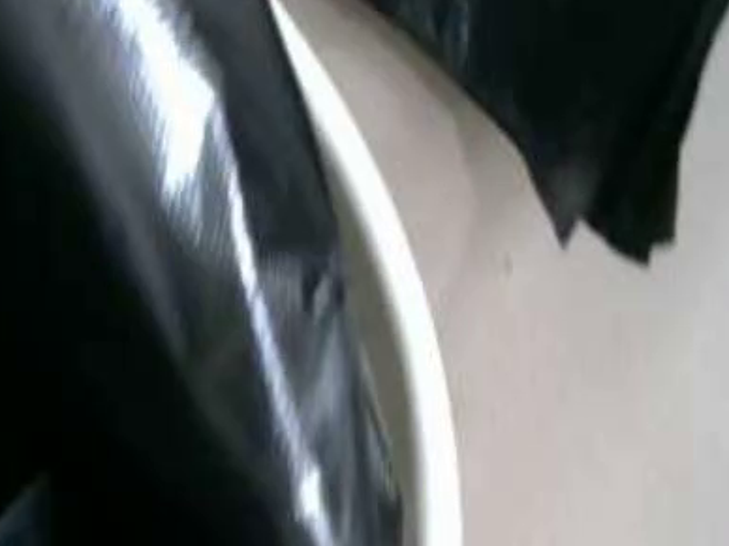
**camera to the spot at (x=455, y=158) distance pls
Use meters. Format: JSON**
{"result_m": 0.480}

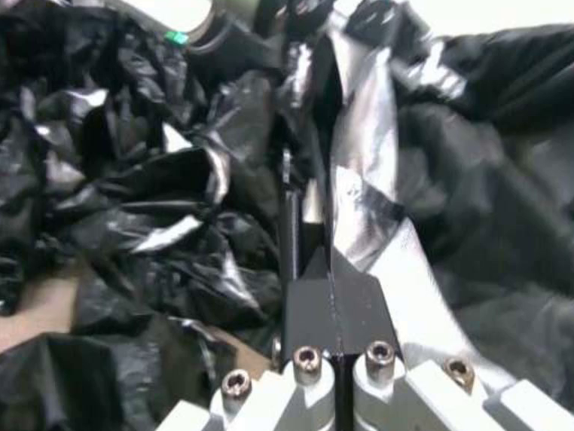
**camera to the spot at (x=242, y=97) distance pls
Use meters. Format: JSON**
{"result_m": 0.749}

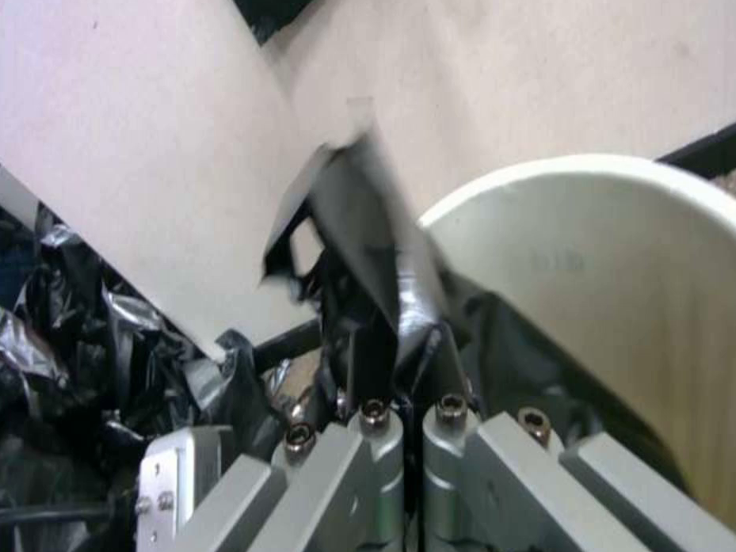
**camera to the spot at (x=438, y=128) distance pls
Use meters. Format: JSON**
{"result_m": 0.492}

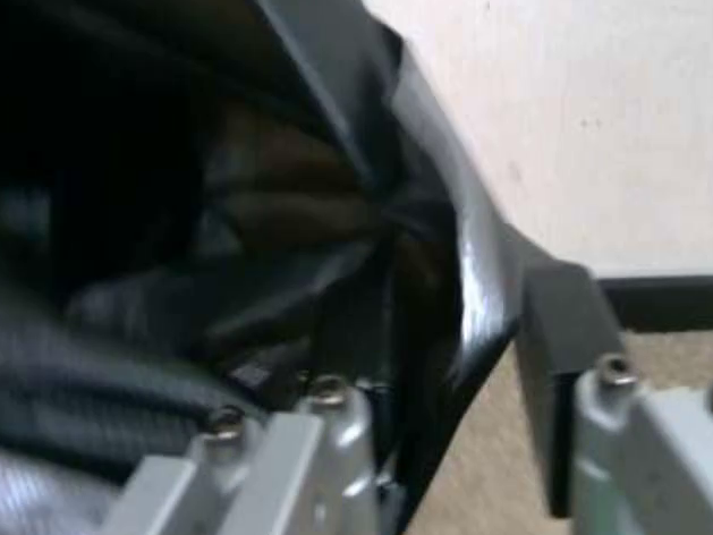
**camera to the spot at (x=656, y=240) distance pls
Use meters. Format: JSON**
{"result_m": 0.543}

